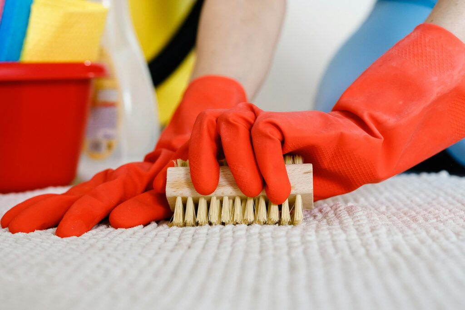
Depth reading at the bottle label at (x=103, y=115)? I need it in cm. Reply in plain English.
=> The camera is separated from the bottle label at (x=103, y=115) by 82.9 cm.
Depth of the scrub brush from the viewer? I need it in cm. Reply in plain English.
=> Relative to the camera, the scrub brush sits at a depth of 45.4 cm.
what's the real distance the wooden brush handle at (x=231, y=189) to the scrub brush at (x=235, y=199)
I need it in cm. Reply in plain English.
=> Going straight from the wooden brush handle at (x=231, y=189) to the scrub brush at (x=235, y=199) covers 0.9 cm.
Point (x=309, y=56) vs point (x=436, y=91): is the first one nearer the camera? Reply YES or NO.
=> NO
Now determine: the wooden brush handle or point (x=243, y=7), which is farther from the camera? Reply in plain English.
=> Between the wooden brush handle and point (x=243, y=7), the one lying at greater depth is point (x=243, y=7).
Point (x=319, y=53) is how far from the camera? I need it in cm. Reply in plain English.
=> Seen from the camera, point (x=319, y=53) lies at a depth of 114.7 cm.
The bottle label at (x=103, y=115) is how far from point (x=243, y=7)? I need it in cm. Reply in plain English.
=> The bottle label at (x=103, y=115) lies at a distance from point (x=243, y=7) of about 24.7 cm.
